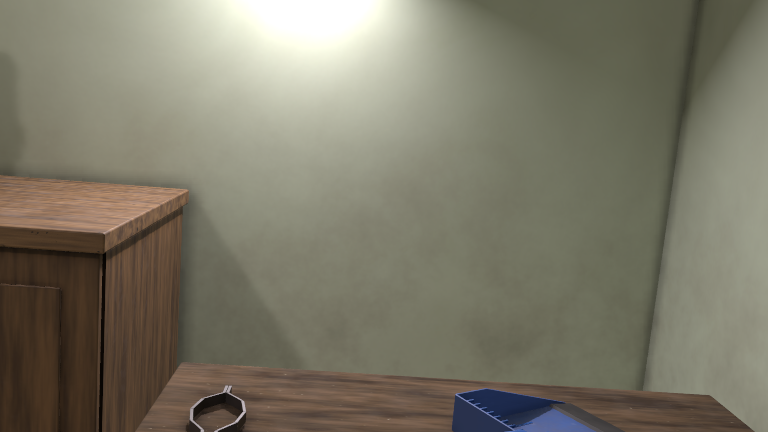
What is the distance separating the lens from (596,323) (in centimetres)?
184.1

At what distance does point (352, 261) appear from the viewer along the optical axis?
5.865 ft

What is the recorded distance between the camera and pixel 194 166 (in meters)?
1.734

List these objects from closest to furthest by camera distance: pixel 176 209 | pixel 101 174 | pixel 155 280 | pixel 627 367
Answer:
pixel 155 280 < pixel 176 209 < pixel 101 174 < pixel 627 367

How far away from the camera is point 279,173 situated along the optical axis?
5.727ft

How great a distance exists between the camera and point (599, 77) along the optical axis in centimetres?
174.3

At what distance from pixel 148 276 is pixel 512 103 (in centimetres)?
93.9

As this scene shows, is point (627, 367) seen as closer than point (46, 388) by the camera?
No

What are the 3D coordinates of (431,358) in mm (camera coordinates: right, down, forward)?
(123, 369, 1836)

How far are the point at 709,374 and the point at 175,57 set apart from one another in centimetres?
141.5

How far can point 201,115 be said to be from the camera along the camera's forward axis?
1.716m

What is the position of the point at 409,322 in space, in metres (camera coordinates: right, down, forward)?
(0.065, 0.273, 1.819)

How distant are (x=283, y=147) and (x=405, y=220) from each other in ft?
1.153

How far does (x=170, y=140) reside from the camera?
172.2cm

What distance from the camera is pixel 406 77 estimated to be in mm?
1723

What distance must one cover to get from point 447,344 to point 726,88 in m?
0.893

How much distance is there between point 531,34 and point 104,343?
117.8cm

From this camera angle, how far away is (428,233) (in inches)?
70.27

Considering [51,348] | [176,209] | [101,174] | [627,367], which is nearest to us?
[51,348]

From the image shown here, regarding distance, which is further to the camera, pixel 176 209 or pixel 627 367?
pixel 627 367

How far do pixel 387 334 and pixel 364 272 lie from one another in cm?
17.4

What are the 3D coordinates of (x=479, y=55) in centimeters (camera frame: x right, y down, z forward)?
(23.2, -38.9, 172.2)

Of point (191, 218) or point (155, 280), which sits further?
point (191, 218)
